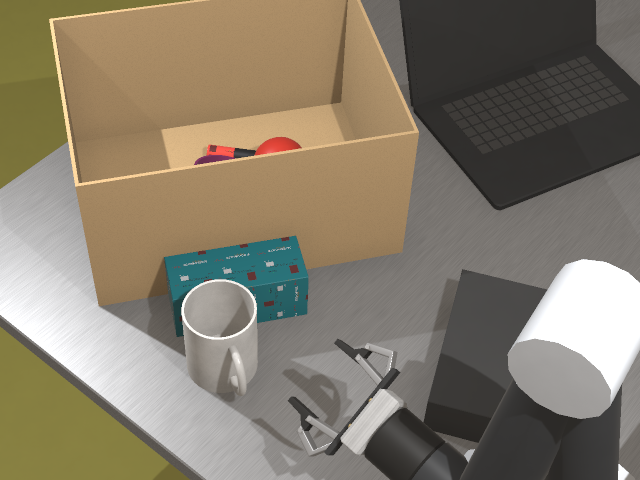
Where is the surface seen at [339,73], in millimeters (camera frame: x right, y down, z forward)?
(28, -241, 1604)

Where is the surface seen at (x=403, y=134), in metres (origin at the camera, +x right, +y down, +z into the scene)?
(0.098, -0.124, 1.297)

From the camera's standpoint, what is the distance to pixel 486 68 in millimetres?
1667

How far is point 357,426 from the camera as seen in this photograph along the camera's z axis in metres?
1.133

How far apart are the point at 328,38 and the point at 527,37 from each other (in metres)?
0.330

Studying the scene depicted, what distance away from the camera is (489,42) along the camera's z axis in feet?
5.415

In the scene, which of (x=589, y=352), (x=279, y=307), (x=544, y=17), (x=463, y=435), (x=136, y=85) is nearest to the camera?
(x=589, y=352)

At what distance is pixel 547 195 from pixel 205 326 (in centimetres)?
52.5

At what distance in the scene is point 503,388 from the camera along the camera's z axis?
1264 mm

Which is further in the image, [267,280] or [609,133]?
[609,133]

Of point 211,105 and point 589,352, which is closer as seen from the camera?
point 589,352

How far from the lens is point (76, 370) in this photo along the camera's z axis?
4.364 feet

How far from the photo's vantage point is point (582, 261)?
0.916 meters

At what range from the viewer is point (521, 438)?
0.962 metres

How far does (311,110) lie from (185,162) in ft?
0.688

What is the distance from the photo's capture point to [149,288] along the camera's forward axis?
4.566ft

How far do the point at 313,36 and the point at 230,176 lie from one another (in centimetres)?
34.9
